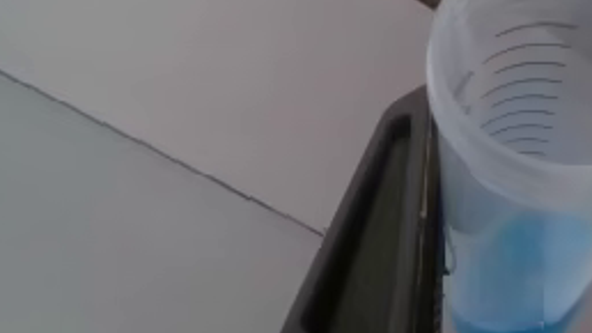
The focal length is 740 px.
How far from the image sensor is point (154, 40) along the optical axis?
3.104ft

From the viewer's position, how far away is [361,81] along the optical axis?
34.83 inches

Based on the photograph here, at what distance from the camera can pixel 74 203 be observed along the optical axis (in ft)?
3.492

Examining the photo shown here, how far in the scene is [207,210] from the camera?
3.530 ft

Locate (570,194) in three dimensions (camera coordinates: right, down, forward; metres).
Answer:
(0.034, 0.003, 0.088)

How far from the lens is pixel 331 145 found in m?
0.966

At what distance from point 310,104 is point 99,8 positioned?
10.66 inches

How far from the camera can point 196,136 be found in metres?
1.039

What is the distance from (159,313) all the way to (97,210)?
0.160m

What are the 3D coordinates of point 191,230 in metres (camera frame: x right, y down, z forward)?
(-0.135, 0.087, 1.071)

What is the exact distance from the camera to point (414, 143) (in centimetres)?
10.7

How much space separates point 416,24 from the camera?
0.812m

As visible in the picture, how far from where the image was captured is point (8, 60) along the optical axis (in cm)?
105.4

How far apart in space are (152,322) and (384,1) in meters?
0.539

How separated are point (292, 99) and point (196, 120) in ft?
0.487

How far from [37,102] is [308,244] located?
1.333 feet

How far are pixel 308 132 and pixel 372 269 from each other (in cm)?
87.6

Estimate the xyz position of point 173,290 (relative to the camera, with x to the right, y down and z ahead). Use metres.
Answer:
(-0.157, 0.166, 1.061)
